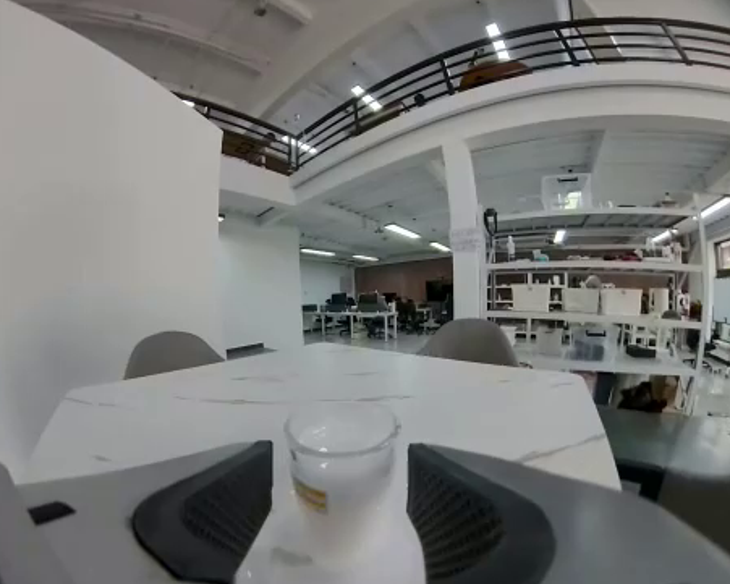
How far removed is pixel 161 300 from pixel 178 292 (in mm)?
107

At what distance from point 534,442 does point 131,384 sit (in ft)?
2.229

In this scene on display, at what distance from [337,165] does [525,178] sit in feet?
8.807

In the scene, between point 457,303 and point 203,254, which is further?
point 457,303

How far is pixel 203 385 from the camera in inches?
14.69

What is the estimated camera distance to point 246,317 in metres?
4.291

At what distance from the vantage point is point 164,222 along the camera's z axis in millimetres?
1004

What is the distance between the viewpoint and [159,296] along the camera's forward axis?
3.102ft

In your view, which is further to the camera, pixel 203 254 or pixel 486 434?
pixel 203 254

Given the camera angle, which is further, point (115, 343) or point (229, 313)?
point (229, 313)

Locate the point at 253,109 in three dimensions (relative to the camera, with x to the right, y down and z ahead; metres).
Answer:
(-2.308, -4.182, 4.573)

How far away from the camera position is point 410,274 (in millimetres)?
7046

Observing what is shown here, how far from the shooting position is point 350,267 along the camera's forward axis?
6.938m

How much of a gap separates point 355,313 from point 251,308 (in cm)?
263.6

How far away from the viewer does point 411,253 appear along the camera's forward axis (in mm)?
6916

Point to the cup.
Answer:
(342, 461)

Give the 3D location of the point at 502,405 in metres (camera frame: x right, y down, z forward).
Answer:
(0.204, 0.156, 0.313)

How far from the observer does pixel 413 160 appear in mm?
2620
